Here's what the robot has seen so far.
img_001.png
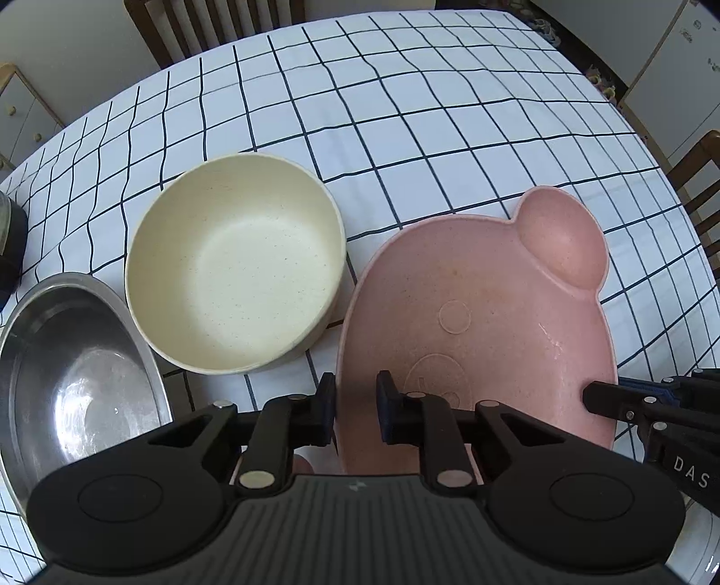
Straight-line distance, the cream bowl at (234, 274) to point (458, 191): 158 millimetres.
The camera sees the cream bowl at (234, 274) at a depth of 200 millimetres.
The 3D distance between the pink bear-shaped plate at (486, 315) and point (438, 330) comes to 32 millimetres.
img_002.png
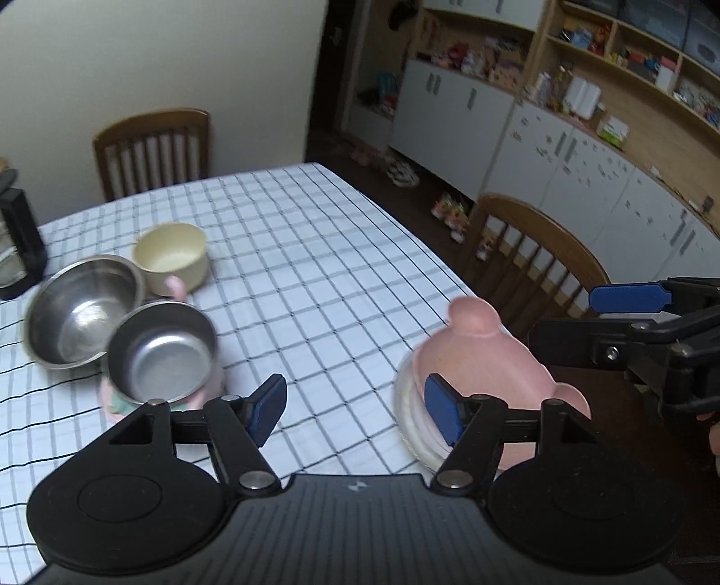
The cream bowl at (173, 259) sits 464 millimetres from the camera.
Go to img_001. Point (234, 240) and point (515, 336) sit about 184 millimetres from each other.
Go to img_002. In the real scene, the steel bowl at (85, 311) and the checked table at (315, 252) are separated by 372 millimetres, point to point.
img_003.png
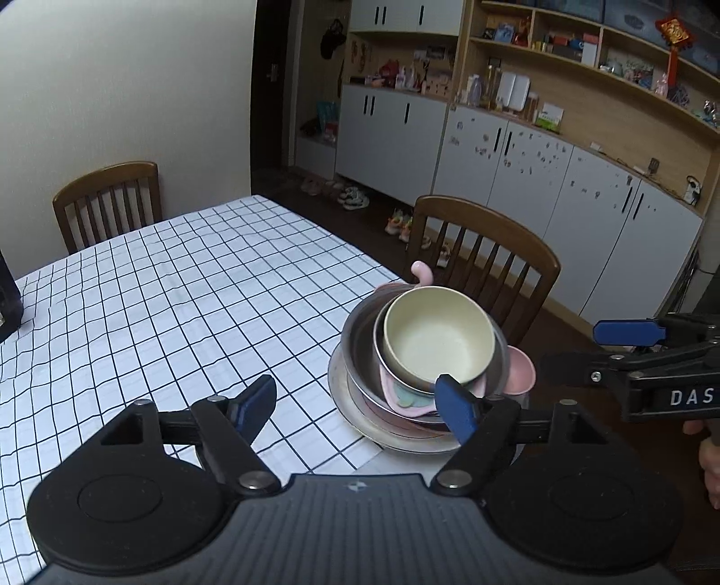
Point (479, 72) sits 1742 millimetres from the camera.
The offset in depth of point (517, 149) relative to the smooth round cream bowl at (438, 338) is 1251 millimetres.
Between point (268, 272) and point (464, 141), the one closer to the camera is point (268, 272).
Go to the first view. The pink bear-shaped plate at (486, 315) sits 184 millimetres from the camera.
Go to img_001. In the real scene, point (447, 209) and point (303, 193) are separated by 99 millimetres, point to point.
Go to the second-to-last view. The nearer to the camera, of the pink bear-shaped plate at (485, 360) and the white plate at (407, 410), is the white plate.
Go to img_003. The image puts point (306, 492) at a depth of 55 millimetres.
